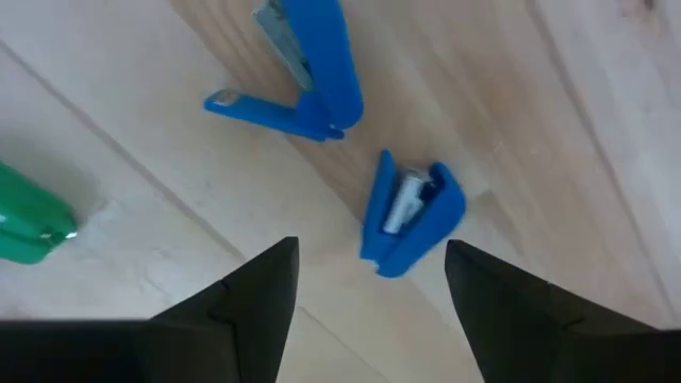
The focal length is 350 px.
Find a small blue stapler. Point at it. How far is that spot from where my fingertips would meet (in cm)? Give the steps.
Where the fingertips would meet: pixel (374, 252), depth: about 10.9 cm
Small blue stapler: pixel (417, 202), depth: about 11.3 cm
Ahead = object depth - fingertip depth = 11.3 - 10.9 = 0.4 cm
Right of the fingertips: about 1.4 cm
Down from the fingertips: about -1.5 cm
Straight-line distance = sqrt(ahead^2 + right^2 + down^2) = sqrt(0.4^2 + 1.4^2 + (-1.5)^2) = 2.1 cm
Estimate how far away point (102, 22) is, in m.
0.10
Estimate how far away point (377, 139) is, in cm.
11.0
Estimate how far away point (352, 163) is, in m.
0.11
